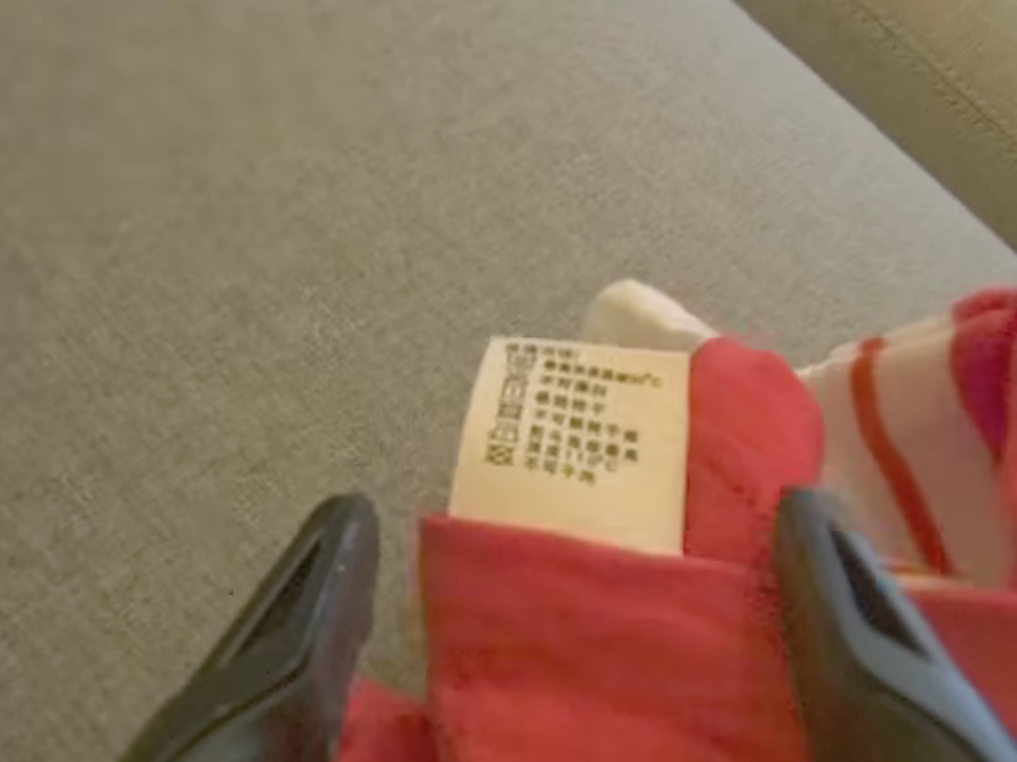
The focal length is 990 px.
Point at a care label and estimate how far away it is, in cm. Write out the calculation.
Location: (567, 433)
Endpoints: (462, 426), (686, 454)
Apparent size = √((686 − 462)² + (454 − 426)²) = 226 px
True size ≈ 2.6 cm
Depth = focal length × true size / apparent size = 990 × 2.6 / 226 = 11.4 cm
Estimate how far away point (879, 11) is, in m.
0.470
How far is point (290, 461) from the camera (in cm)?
15.9
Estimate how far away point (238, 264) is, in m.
0.176
